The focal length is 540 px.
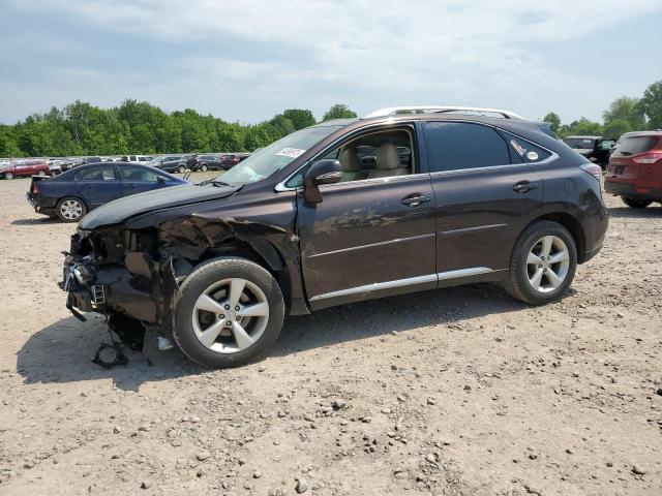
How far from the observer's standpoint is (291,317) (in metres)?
5.02

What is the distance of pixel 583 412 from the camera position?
317 cm

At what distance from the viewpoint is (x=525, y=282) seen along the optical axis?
4945 mm

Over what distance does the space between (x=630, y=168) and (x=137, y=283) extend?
10590 mm

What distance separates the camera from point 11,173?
43.3 meters

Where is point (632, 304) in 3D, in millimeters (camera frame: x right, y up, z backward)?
(2876, -538, -5113)

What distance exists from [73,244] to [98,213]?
39 cm

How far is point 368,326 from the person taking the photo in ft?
15.5

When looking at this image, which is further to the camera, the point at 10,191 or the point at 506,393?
the point at 10,191

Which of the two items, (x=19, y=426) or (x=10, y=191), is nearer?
(x=19, y=426)

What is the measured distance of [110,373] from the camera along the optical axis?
3900 millimetres

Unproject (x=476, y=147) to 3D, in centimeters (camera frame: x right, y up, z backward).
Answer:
(131, 91, -484)

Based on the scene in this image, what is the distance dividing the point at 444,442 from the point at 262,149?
10.8 ft

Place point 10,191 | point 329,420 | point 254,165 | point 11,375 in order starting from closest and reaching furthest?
point 329,420
point 11,375
point 254,165
point 10,191

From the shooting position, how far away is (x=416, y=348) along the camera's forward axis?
13.8 ft

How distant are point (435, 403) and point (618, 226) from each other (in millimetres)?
7871

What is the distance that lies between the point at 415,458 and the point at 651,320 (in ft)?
9.98

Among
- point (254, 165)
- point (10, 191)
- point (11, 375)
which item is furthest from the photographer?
point (10, 191)

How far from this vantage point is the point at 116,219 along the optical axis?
3.89 m

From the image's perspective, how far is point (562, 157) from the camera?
516 centimetres

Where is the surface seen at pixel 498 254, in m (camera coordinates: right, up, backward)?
(1.50, -0.06, -4.82)

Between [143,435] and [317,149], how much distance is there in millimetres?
2445

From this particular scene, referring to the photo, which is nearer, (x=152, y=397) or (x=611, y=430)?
(x=611, y=430)
